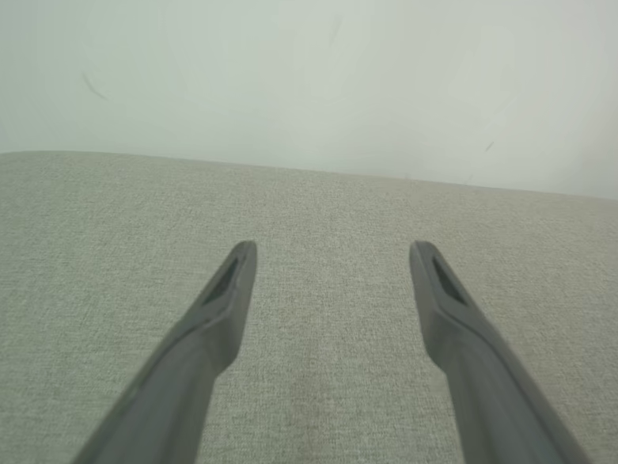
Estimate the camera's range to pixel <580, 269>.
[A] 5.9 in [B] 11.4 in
B
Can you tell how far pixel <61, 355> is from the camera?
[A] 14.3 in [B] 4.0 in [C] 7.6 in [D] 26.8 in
C
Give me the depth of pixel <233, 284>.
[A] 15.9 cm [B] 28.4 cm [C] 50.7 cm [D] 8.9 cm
D
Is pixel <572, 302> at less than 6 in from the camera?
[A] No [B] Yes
A
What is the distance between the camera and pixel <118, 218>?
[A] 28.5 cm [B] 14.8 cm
A
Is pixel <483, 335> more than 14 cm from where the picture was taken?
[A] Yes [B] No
B
